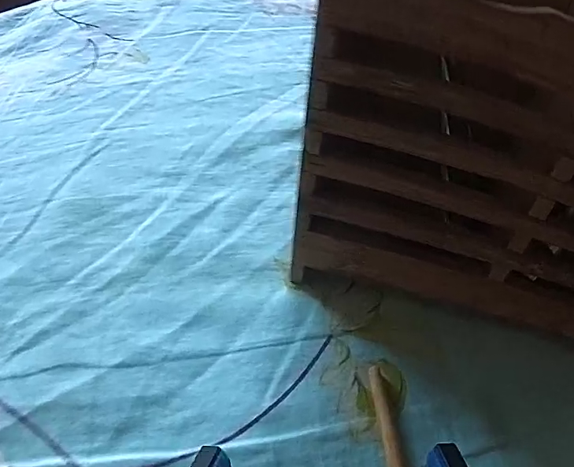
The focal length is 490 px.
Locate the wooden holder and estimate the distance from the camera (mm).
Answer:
[505, 169], 120 mm

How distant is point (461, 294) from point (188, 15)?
279 mm

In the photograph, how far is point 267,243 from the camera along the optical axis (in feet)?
0.61

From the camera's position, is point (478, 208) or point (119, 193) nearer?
point (478, 208)

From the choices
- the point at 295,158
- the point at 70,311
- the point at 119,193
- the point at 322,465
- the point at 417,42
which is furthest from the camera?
the point at 295,158

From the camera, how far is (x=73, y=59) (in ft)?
0.92

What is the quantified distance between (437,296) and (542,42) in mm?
97

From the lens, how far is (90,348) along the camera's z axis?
14.9cm

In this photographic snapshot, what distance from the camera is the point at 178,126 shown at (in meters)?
0.23

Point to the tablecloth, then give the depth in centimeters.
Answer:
(31, 208), 19.0 centimeters

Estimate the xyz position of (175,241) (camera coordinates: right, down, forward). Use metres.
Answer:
(-0.042, 0.002, 0.182)

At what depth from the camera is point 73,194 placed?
197mm

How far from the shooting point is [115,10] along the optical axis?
0.33m

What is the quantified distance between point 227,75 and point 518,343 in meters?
0.21

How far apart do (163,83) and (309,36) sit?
0.11 m

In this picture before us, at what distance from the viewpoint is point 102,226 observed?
18.5cm

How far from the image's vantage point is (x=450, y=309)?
0.560 feet

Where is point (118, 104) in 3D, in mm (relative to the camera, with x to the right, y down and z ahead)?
(-90, -72, 245)

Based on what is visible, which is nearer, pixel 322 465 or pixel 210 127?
pixel 322 465
